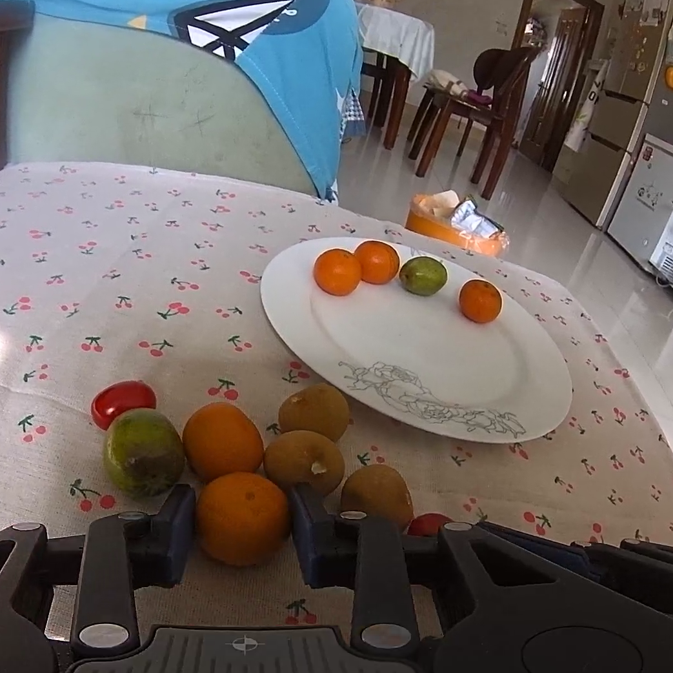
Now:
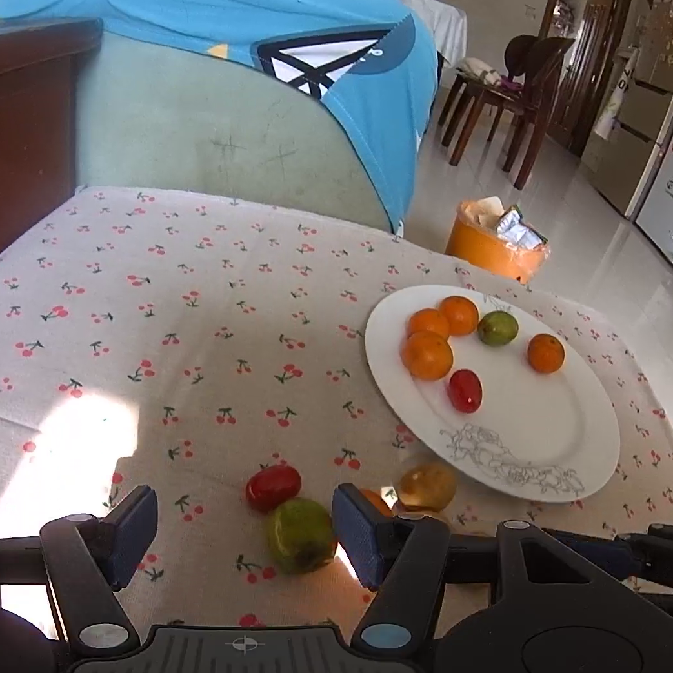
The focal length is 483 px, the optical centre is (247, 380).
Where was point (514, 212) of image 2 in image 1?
[469, 202]
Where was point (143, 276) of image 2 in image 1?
[45, 230]
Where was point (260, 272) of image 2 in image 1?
[166, 227]
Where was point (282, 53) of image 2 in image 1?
[197, 19]
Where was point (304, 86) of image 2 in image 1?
[219, 50]
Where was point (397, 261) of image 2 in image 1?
[319, 221]
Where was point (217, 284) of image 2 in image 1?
[117, 237]
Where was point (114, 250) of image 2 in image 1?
[24, 211]
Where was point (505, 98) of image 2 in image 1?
[471, 108]
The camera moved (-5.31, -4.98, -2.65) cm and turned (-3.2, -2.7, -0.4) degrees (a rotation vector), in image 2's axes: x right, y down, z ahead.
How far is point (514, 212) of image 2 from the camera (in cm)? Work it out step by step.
Match in image 1: (469, 202)
Lens distortion: too large to triangulate
Estimated depth ≈ 75.5 cm
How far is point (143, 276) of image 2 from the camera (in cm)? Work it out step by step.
Match in image 1: (45, 230)
Lens distortion: too large to triangulate
Estimated depth ≈ 33.8 cm
